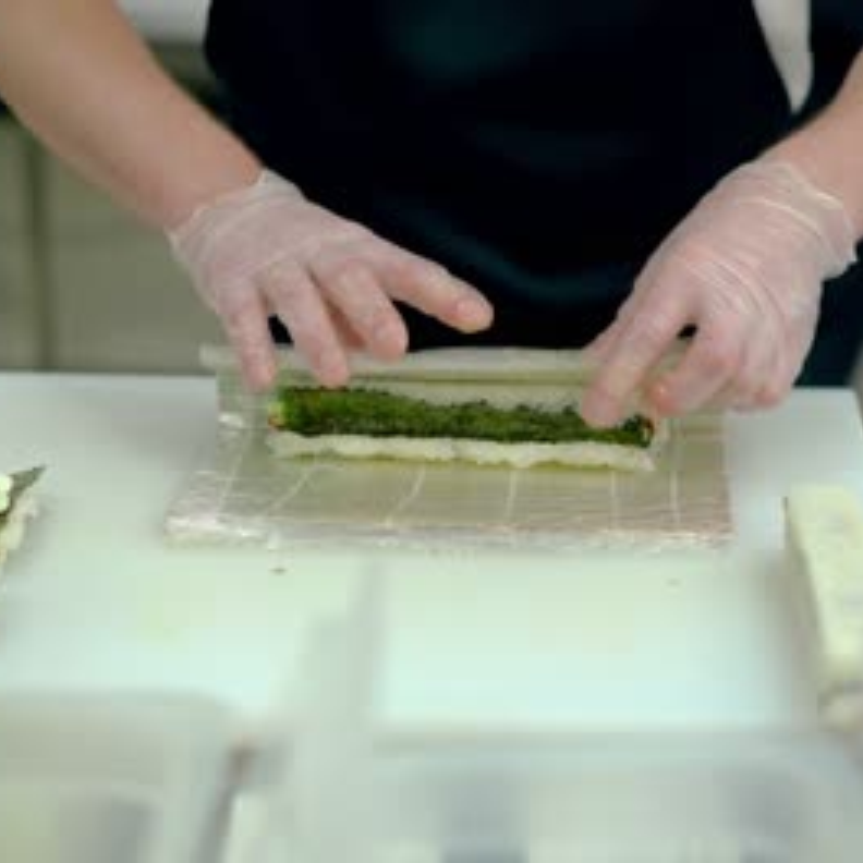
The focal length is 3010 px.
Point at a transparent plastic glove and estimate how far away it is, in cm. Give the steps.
Pixel: (312, 282)
Endpoints: (171, 240), (482, 328)
Size in pixels = sqrt((482 - 171)^2 + (328 - 240)^2) = 323 px
Real size ≈ 15.7 cm
Depth = focal length * real size / size in pixels = 3010 * 15.7 / 323 = 146.3 cm
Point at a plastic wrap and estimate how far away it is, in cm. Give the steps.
Pixel: (449, 488)
Endpoints: (194, 475), (724, 488)
Size in pixels = sqrt((724 - 194)^2 + (488 - 475)^2) = 530 px
Real size ≈ 25.8 cm
Depth = focal length * real size / size in pixels = 3010 * 25.8 / 530 = 146.5 cm
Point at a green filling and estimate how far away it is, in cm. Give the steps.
Pixel: (439, 420)
Endpoints: (272, 406), (652, 436)
Size in pixels = sqrt((652 - 272)^2 + (436 - 406)^2) = 381 px
Real size ≈ 18.9 cm
Depth = focal length * real size / size in pixels = 3010 * 18.9 / 381 = 149.3 cm
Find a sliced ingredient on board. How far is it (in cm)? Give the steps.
Pixel: (838, 596)
Endpoints: (822, 485), (854, 727)
Size in pixels = sqrt((854 - 822)^2 + (727 - 485)^2) = 244 px
Real size ≈ 10.5 cm
Depth = focal length * real size / size in pixels = 3010 * 10.5 / 244 = 129.5 cm
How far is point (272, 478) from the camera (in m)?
1.487
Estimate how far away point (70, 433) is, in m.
1.560
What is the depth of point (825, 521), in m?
1.350
